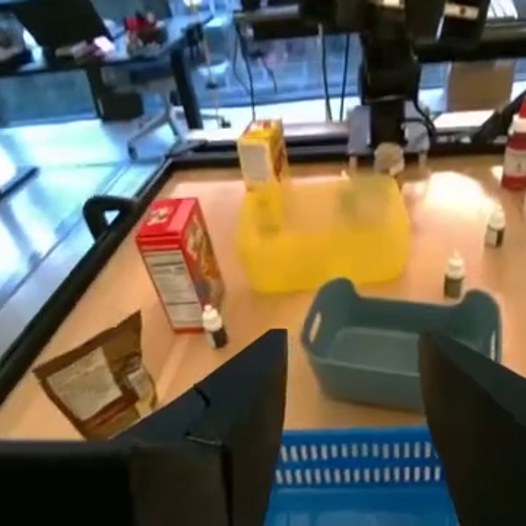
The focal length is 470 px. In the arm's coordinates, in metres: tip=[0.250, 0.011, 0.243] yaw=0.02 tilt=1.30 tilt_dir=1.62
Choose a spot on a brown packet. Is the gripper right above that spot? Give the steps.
Brown packet: at (94, 380)
Going straight down, the gripper lands: below the image
Error right in the image ≈ -0.192 m
Error up in the image ≈ 0.161 m
Image right, in the arm's axes = (cos(yaw), sin(yaw)) = (cos(0.02), sin(0.02)) = (1.000, 0.020)
Image up, in the arm's axes = (-sin(yaw), cos(yaw)) = (-0.020, 1.000)
Move = error right × image right + error up × image up = -0.192 × (1.000, 0.020) + 0.161 × (-0.020, 1.000) = (-0.195, 0.157) m
Goal = tip + move = (0.250, 0.011) + (-0.195, 0.157) = (0.055, 0.168) m
Distance to move = √((-0.195)² + 0.157²) = 0.250 m
Lined up (within 0.02 m)? 0.250 ≥ 0.02, so no
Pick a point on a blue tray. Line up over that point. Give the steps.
Blue tray: at (357, 475)
Going straight down, the gripper lands: below the image
Error right in the image ≈ 0.000 m
Error up in the image ≈ 0.105 m
Image right, in the arm's axes = (cos(yaw), sin(yaw)) = (cos(0.02), sin(0.02)) = (1.000, 0.020)
Image up, in the arm's axes = (-sin(yaw), cos(yaw)) = (-0.020, 1.000)
Move = error right × image right + error up × image up = 0.000 × (1.000, 0.020) + 0.105 × (-0.020, 1.000) = (-0.002, 0.105) m
Goal = tip + move = (0.250, 0.011) + (-0.002, 0.105) = (0.248, 0.116) m
Distance to move = √((-0.002)² + 0.105²) = 0.105 m
Lined up before the move (within 0.02 m)? 0.105 ≥ 0.02, so no
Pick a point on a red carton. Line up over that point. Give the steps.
Red carton: at (173, 238)
Going straight down, the gripper lands: below the image
Error right in the image ≈ -0.145 m
Error up in the image ≈ 0.278 m
Image right, in the arm's axes = (cos(yaw), sin(yaw)) = (cos(0.02), sin(0.02)) = (1.000, 0.020)
Image up, in the arm's axes = (-sin(yaw), cos(yaw)) = (-0.020, 1.000)
Move = error right × image right + error up × image up = -0.145 × (1.000, 0.020) + 0.278 × (-0.020, 1.000) = (-0.151, 0.275) m
Goal = tip + move = (0.250, 0.011) + (-0.151, 0.275) = (0.099, 0.286) m
Distance to move = √((-0.151)² + 0.275²) = 0.314 m
Lined up before the move (within 0.02 m)? 0.314 ≥ 0.02, so no
